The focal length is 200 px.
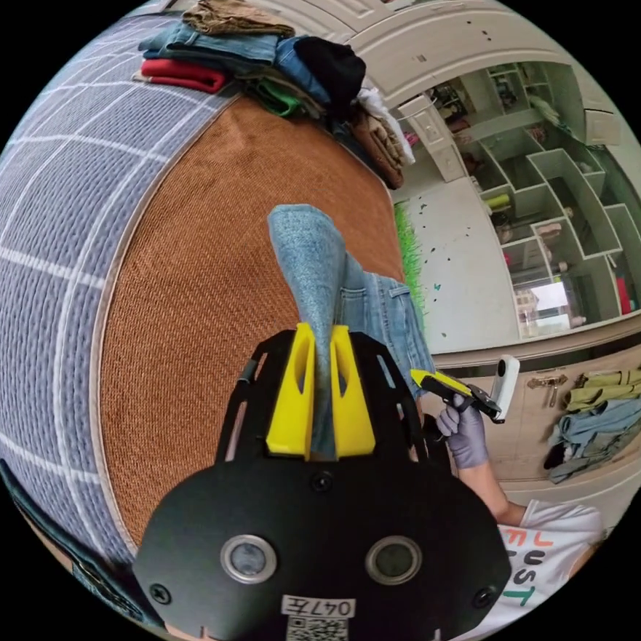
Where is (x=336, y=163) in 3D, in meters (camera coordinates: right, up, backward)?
(0.058, 0.593, -0.642)

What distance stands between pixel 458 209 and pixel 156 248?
2525 millimetres

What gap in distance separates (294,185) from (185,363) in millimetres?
491

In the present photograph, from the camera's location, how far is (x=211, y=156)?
32.0 centimetres

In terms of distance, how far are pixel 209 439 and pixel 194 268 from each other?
26.6cm

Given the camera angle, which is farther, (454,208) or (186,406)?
(454,208)

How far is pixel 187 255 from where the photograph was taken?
0.915 ft

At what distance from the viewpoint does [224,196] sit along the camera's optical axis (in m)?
0.34

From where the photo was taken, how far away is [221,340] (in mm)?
299

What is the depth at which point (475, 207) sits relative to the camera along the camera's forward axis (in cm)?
157.9

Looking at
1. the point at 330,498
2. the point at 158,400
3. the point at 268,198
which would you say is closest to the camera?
the point at 330,498

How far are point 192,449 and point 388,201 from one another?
1167 millimetres

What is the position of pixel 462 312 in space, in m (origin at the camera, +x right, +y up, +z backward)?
(1.321, 0.079, -1.641)

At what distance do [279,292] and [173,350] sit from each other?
216 millimetres

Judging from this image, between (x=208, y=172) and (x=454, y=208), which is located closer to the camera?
(x=208, y=172)

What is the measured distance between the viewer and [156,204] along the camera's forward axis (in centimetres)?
24.5

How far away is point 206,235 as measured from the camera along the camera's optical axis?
0.31 m

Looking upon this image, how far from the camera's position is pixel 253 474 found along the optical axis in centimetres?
4.7

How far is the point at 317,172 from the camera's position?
55.5 centimetres

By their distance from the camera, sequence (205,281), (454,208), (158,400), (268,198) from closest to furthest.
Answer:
(158,400) → (205,281) → (268,198) → (454,208)

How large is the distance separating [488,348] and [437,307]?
63.5 cm

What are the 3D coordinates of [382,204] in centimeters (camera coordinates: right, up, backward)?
(29.0, 54.6, -85.3)
